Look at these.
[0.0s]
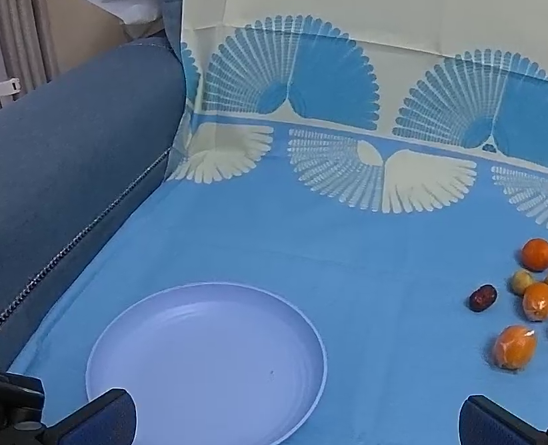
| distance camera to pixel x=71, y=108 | 57 centimeters. |
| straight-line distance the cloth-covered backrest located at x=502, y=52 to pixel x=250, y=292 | 50 centimeters. |
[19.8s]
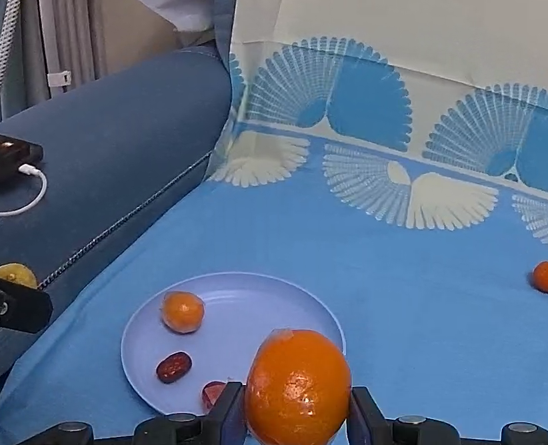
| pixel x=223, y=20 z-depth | 82 centimeters. |
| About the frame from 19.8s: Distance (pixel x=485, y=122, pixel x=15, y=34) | 88 centimeters. |
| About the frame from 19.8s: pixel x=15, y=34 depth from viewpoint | 86 centimeters. |
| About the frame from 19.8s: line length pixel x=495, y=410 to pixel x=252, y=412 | 35 centimeters. |
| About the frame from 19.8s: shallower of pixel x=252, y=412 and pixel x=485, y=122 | Pixel x=252, y=412. |
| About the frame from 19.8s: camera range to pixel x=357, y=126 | 78 centimeters. |
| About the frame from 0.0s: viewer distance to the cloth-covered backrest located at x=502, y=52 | 64 centimeters. |
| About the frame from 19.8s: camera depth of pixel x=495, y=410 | 39 centimeters. |
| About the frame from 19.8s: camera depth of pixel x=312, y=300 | 49 centimeters. |
